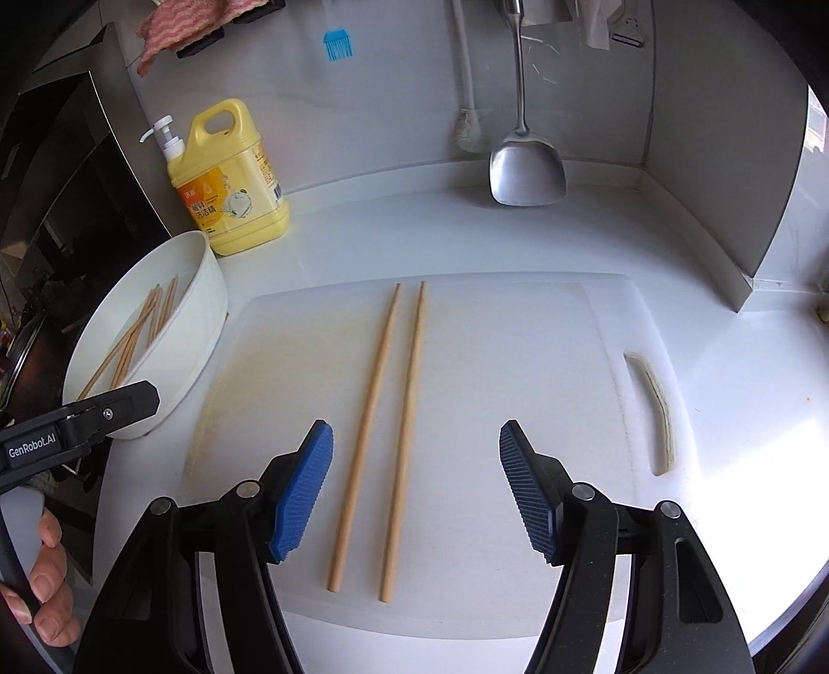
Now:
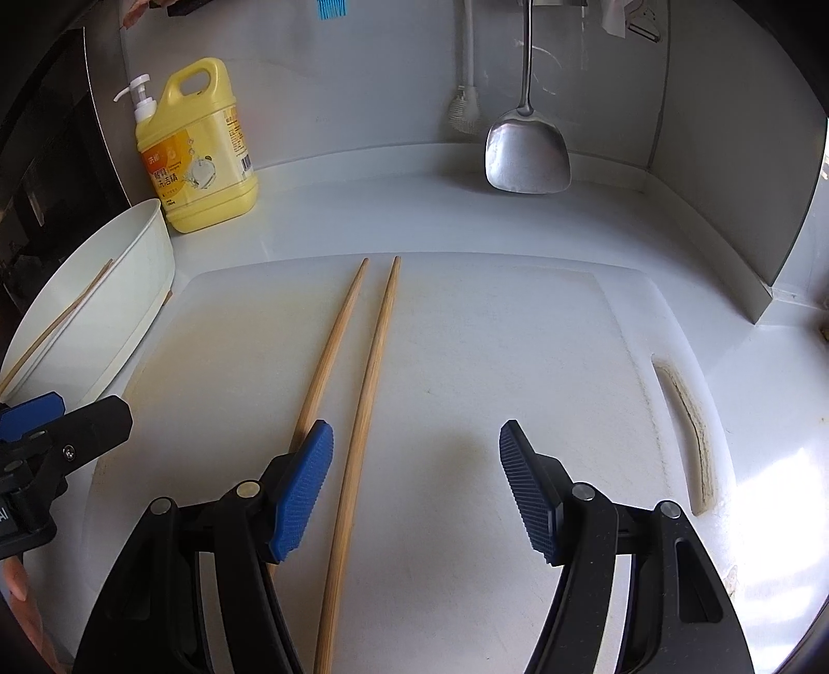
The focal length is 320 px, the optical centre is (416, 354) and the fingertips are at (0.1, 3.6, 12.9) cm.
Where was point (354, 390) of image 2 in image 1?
[399, 400]
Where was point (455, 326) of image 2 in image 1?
[471, 338]
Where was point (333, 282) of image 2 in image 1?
[374, 305]
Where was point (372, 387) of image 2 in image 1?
[413, 393]
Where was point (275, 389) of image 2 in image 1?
[336, 401]
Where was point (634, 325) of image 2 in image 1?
[612, 329]
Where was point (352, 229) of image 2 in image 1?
[381, 252]
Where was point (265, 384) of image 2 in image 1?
[327, 397]
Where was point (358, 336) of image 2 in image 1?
[399, 352]
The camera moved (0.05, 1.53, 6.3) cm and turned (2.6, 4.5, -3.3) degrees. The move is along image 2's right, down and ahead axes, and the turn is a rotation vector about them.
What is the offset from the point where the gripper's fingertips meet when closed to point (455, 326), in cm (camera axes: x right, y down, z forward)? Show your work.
Same point in image 1: (471, 338)
Lens distortion: small
Without the rotation = (471, 338) rotated by (-2.6, -4.5, 3.3) degrees = (446, 355)
Parallax in y = 355 - 326 = 29 px
Pixels from centre = 355 - 354 = 1 px
Depth = (focal length * move down - pixels from centre * move ahead) / parallax = (320 * 1.53 - 1 * 6.3) / 29 = (489.6 - 6.3) / 29 = 483.3 / 29 = 16.7 cm
Right of the camera = (x - centre x) * depth / focal length = (455 - 416) * 16.7 / 320 = 2.0 cm
Down from the camera = (y - centre y) * depth / focal length = (326 - 354) * 16.7 / 320 = -1.5 cm
Offset = (right, down, depth) - fingertips = (2.0, -1.5, 16.7) - (0.1, 3.6, 12.9) = (1.9, -5.1, 3.8) cm
Between the fingers? no
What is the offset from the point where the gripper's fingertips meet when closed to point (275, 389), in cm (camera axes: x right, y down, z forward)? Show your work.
Same point in image 1: (336, 401)
Lens distortion: too large to triangulate
Depth ≈ 15.3 cm
Right of the camera ≈ -7.3 cm
Down from the camera ≈ 1.8 cm
Offset = (right, down, depth) - fingertips = (-7.3, 1.8, 15.3) - (0.1, 3.6, 12.9) = (-7.4, -1.8, 2.4) cm
Between the fingers? no
